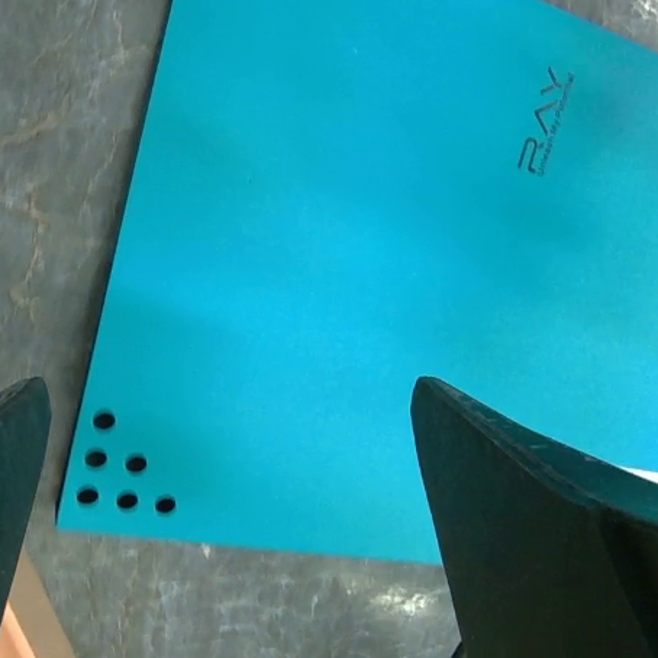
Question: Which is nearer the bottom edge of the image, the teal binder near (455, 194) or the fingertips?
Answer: The fingertips.

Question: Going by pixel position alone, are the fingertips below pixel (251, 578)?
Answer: No.

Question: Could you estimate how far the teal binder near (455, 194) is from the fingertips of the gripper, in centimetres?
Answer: Roughly 14.4 centimetres.

